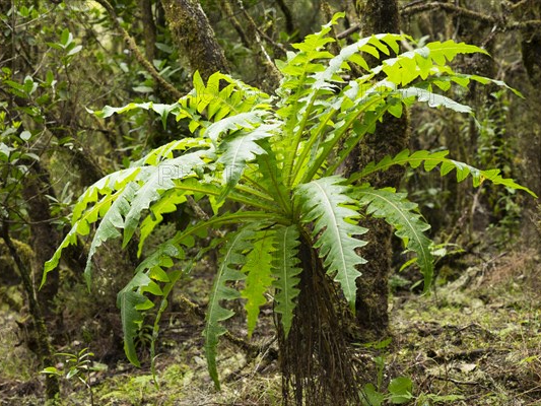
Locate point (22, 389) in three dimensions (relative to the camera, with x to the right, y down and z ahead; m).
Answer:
(-1.81, 1.36, 4.46)

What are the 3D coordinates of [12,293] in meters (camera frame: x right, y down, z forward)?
(-3.07, 1.08, 7.27)

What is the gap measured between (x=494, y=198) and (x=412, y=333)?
392 centimetres

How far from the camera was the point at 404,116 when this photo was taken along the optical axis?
3591 millimetres

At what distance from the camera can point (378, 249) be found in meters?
3.58

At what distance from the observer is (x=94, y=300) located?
511 cm

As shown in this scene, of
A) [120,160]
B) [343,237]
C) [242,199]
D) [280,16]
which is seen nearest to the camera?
[343,237]

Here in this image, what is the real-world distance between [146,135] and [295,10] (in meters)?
3.66

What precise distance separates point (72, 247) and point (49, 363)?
4.52ft

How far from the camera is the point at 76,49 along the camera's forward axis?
4.21m

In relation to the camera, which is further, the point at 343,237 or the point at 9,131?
the point at 9,131

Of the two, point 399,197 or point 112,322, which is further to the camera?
point 112,322

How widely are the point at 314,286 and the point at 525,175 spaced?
13.3 ft

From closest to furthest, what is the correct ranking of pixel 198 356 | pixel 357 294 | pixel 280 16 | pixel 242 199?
pixel 242 199
pixel 357 294
pixel 198 356
pixel 280 16

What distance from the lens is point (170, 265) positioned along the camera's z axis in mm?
2510

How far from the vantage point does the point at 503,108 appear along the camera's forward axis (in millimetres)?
7096

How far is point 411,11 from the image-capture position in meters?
4.59

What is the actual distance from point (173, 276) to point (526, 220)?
459 cm

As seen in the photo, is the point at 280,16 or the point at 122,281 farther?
the point at 280,16

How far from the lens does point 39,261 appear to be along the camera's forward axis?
5.32 m

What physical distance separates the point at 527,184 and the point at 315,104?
12.5 feet

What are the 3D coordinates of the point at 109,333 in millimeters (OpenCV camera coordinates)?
(-1343, 1086, 5087)

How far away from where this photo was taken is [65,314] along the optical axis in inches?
231
